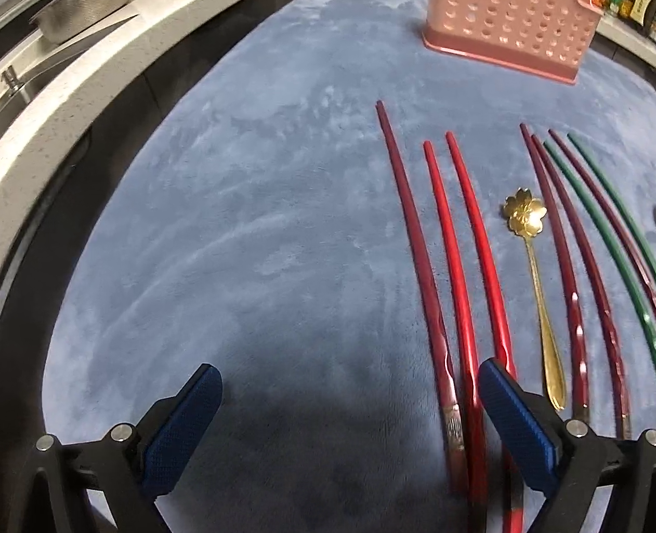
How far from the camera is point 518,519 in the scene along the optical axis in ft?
0.288

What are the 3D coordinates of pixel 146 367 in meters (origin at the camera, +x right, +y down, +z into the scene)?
(-0.092, 0.050, 0.137)

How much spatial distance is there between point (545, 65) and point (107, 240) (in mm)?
428

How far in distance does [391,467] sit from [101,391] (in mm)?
151

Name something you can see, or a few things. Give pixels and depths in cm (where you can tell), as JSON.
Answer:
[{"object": "steel sink", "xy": [3, 125]}, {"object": "blue cloth", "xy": [243, 245], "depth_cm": 16.3}, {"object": "gold flower-bowl spoon", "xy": [534, 265], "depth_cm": 14.5}]

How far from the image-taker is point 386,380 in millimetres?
128

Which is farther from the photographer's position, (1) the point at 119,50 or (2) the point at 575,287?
(1) the point at 119,50

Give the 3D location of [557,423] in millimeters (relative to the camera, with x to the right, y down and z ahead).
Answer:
(61, 43, 62)

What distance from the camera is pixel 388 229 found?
0.529ft

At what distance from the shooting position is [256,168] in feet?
0.620

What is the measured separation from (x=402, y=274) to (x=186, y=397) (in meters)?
0.108

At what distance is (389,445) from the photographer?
11.5 cm

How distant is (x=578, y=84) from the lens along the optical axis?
241mm

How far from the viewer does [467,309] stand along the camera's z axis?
0.446 ft

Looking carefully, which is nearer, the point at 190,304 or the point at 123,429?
the point at 123,429

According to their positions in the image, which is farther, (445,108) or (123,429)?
(445,108)

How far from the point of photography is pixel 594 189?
0.543 ft

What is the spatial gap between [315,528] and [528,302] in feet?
0.477
